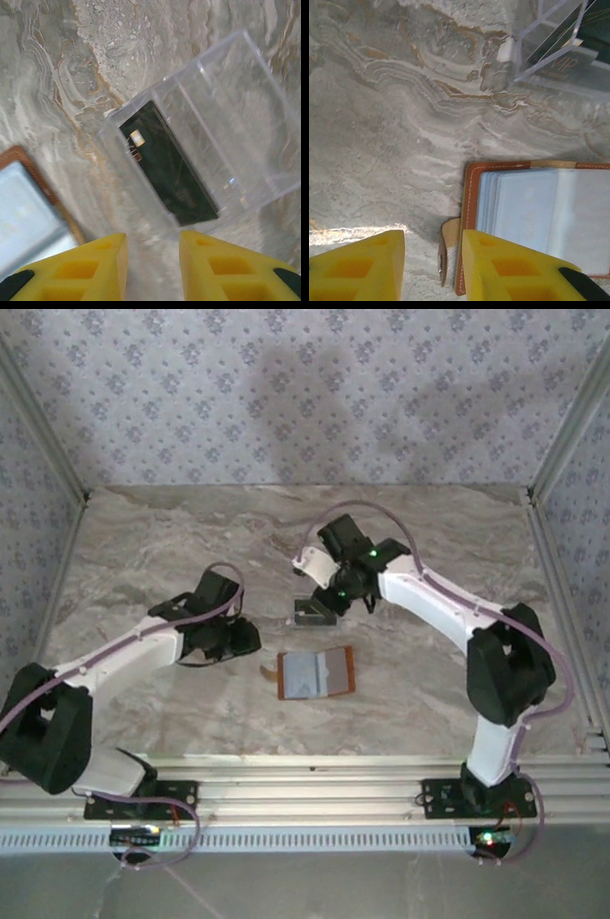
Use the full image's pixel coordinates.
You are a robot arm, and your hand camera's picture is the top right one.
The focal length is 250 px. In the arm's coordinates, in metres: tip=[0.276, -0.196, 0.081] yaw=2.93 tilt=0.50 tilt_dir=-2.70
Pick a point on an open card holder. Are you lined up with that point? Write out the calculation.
Open card holder: pixel (552, 219)
Spot straight below the gripper: (390, 191)
Offset right in the image ≈ 0.130 m
Offset up in the image ≈ -0.039 m
Image right, in the arm's axes = (cos(yaw), sin(yaw)) = (cos(2.93), sin(2.93)) = (-0.978, 0.210)
Image up, in the arm's axes = (-sin(yaw), cos(yaw)) = (-0.210, -0.978)
Move = offset right × image right + offset up × image up = 0.130 × (-0.978, 0.210) + (-0.039) × (-0.210, -0.978) = (-0.119, 0.065) m
New position = tip + move = (0.276, -0.196) + (-0.119, 0.065) = (0.157, -0.131) m
Distance to move = √((-0.119)² + 0.065²) = 0.136 m
Lined up (within 0.02 m)? 0.136 ≥ 0.02, so no
